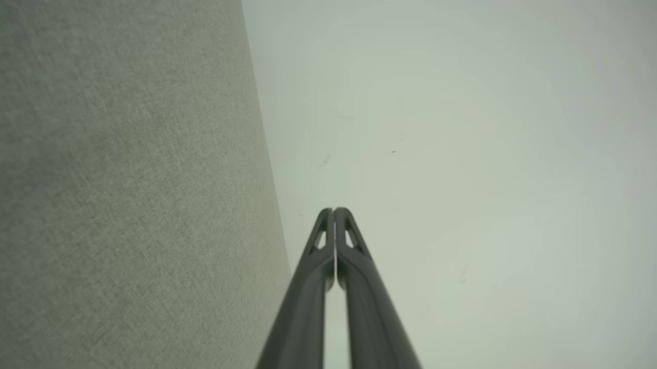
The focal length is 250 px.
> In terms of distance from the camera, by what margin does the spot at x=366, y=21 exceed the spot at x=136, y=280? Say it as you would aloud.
three hundred fifteen millimetres
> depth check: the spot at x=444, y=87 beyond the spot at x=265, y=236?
yes
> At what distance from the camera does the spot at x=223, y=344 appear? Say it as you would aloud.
two hundred twenty-six millimetres
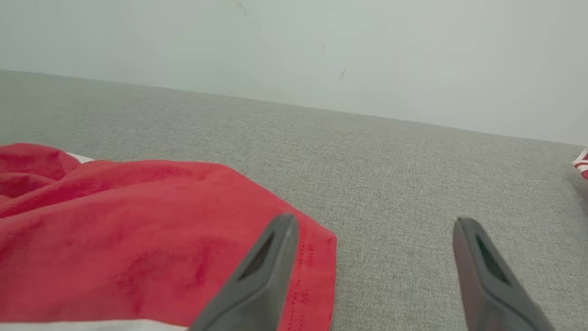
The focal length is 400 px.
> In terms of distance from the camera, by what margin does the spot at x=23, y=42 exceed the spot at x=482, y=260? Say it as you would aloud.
six hundred sixty-five millimetres
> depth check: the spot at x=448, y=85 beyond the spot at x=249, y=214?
yes
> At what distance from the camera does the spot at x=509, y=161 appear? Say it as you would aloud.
three hundred thirty-seven millimetres
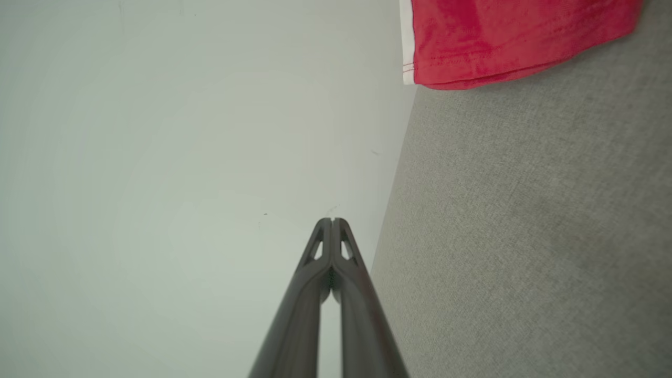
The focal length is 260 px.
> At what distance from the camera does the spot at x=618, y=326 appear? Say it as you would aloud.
one hundred eight millimetres
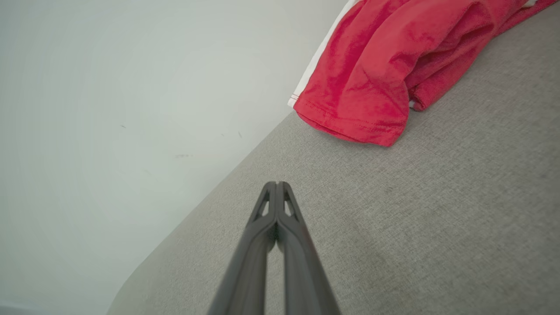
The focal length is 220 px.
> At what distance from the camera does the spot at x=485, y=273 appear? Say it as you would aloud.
one hundred twelve millimetres
